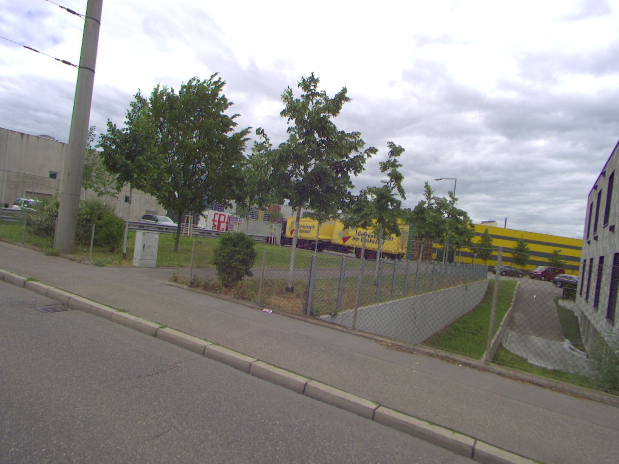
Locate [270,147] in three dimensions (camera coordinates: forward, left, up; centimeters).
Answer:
(950, 96, 200)

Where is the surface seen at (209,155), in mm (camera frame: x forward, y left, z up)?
(17976, 4725, 3455)

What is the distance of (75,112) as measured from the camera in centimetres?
1287

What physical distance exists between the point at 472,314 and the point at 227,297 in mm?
18910

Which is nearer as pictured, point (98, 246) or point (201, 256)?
point (98, 246)

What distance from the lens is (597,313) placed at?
17.9 meters

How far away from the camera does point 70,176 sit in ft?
42.0

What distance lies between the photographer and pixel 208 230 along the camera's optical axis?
4282 centimetres

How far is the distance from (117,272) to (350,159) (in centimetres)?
650

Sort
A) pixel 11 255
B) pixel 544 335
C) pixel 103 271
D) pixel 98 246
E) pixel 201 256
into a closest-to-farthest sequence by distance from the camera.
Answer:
pixel 103 271
pixel 11 255
pixel 98 246
pixel 201 256
pixel 544 335

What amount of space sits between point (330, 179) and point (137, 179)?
6438 mm

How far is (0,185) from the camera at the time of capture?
1376 inches

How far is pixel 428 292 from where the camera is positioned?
50.3 feet

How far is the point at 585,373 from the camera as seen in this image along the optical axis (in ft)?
57.3

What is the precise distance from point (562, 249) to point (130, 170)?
250ft

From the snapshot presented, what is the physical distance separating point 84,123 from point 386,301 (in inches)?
451

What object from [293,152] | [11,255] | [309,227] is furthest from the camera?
[309,227]

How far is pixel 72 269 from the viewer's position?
30.5 ft

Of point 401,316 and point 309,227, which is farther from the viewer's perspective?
point 309,227

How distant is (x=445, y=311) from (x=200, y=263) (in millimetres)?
10881

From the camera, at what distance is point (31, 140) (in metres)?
36.6

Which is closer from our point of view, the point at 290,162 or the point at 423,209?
the point at 290,162

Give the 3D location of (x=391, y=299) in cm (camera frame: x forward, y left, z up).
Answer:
(1135, -245, -193)
